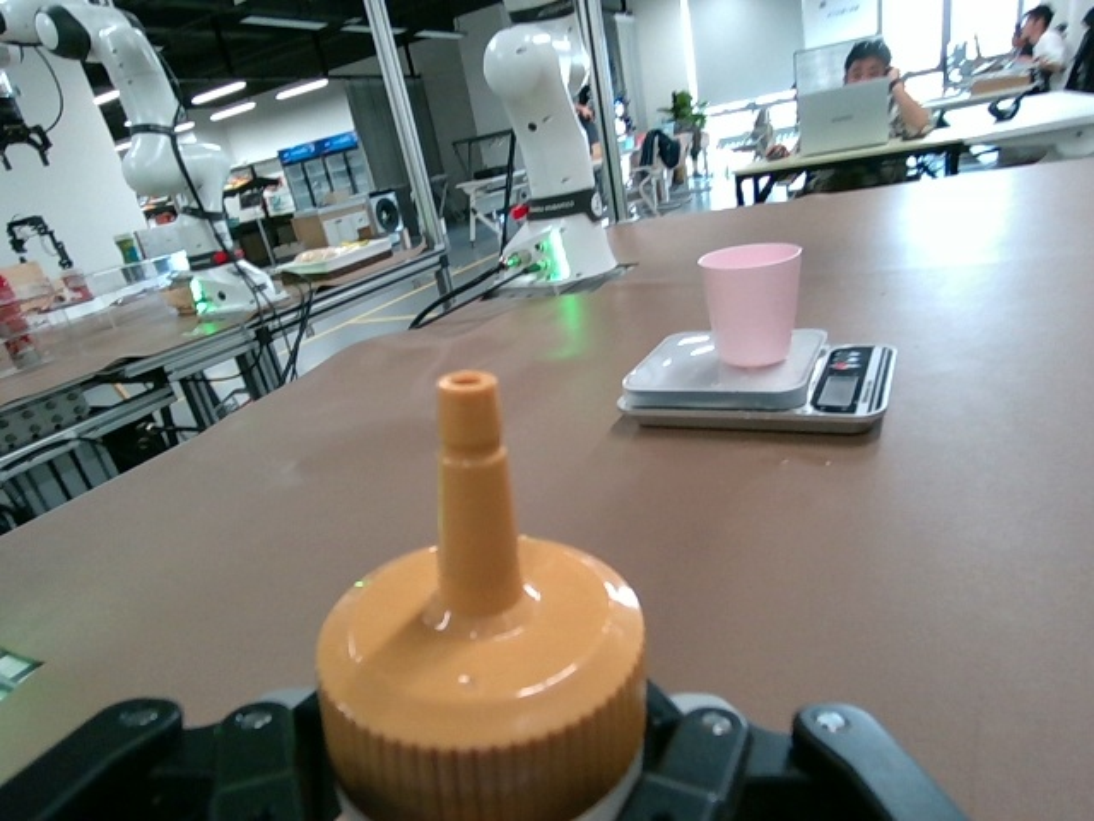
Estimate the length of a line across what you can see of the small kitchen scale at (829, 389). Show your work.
Physical size ≈ 19.9 cm
Edge pixels: (629, 373), (890, 383)
Size in the image = √((890 - 629)² + (383 - 373)²) = 261 px
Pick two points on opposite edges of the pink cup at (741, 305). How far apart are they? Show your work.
Physical size ≈ 6.4 cm
Edge pixels: (708, 305), (795, 305)
Size in the image = 795 - 708 = 87 px
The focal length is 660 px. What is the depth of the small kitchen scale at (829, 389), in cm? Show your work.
Distance = focal length × physical size / size in the image = 660 × 19.9 / 261 = 50.3 cm
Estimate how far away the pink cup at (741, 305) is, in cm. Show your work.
Distance = focal length × physical size / size in the image = 660 × 6.4 / 87 = 48.6 cm
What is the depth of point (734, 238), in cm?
125.7
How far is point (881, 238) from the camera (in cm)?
102.3
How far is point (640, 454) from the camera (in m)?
0.501
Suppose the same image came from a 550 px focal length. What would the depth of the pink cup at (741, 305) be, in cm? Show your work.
Distance = focal length × physical size / size in the image = 550 × 6.4 / 87 = 40.5 cm
